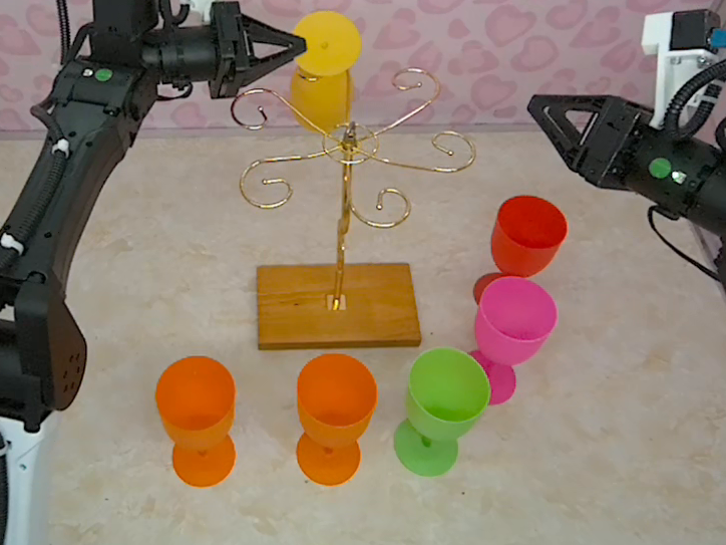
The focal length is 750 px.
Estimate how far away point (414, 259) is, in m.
1.075
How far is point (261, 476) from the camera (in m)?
0.877
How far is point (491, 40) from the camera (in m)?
1.135
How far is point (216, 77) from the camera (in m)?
0.762
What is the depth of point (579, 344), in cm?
98.8
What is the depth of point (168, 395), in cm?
77.9
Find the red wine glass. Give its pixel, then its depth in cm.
(526, 233), 91.6 cm
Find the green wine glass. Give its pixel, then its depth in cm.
(447, 395), 82.3 cm
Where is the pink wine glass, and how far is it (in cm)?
(513, 322), 82.0 cm
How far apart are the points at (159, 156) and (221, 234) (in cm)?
19.4
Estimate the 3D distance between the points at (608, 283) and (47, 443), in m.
0.787
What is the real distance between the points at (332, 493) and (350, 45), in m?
0.507
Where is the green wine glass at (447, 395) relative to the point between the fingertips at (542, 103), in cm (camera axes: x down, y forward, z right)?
30.0, 16.3, -4.4
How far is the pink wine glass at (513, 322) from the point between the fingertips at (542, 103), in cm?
27.3
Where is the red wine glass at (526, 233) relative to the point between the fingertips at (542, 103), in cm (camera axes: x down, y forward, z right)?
12.6, 25.6, 7.5
